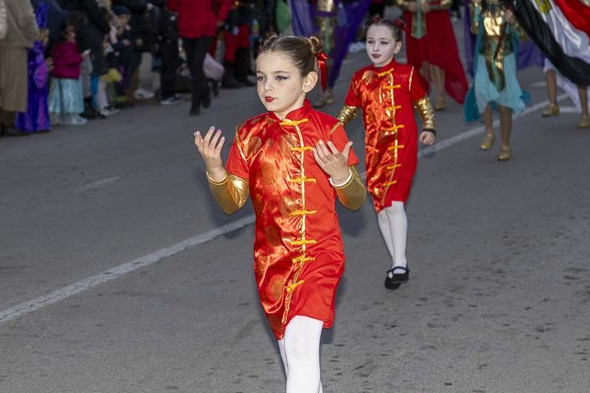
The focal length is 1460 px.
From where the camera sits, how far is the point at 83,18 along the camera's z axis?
1512 centimetres

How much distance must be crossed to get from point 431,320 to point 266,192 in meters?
2.19

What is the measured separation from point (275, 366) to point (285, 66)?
1765 millimetres

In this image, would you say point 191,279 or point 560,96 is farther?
point 560,96

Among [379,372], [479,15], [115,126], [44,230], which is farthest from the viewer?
[115,126]

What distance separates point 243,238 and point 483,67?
3849 millimetres

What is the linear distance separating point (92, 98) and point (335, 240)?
11027mm

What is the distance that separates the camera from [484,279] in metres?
7.88

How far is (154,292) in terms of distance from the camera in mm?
7643

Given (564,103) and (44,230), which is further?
(564,103)

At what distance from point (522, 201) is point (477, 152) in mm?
2346

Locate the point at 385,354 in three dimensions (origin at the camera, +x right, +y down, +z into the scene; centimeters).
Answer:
(40, 69, 641)

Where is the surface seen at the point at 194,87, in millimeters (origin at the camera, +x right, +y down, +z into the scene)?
(-1086, -1171, 15672)

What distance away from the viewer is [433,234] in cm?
917

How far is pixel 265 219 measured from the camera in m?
5.08

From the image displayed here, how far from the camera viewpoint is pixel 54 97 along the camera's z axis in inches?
594

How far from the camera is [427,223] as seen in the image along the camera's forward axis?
9541mm

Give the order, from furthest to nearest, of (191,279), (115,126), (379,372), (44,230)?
(115,126) → (44,230) → (191,279) → (379,372)

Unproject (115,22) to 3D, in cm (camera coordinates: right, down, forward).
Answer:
(-198, -192, 1597)

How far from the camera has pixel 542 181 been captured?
1105 centimetres

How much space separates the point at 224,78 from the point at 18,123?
4.56m

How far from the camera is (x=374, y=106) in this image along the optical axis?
781 centimetres

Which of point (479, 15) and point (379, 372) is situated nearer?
point (379, 372)
